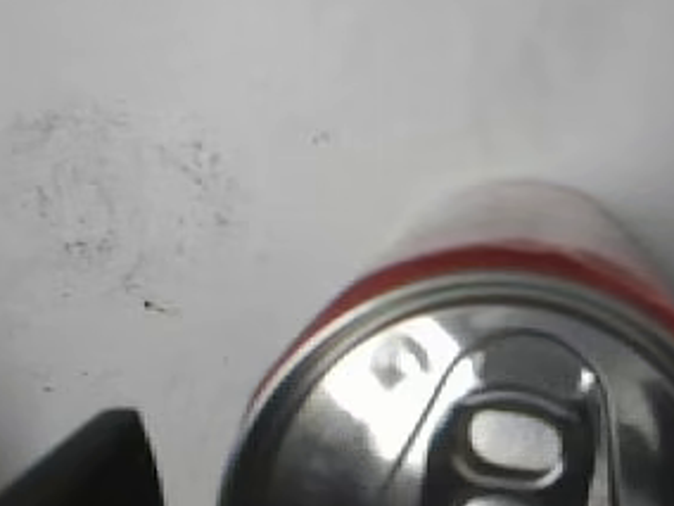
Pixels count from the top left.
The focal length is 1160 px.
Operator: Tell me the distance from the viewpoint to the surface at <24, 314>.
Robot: 25.6cm
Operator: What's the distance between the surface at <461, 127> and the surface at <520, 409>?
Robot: 14.1cm
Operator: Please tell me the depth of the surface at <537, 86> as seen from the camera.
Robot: 23.3cm
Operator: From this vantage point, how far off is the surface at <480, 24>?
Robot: 23.4cm
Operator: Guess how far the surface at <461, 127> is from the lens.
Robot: 23.7cm
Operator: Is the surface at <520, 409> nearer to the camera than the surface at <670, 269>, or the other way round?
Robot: The surface at <520, 409>
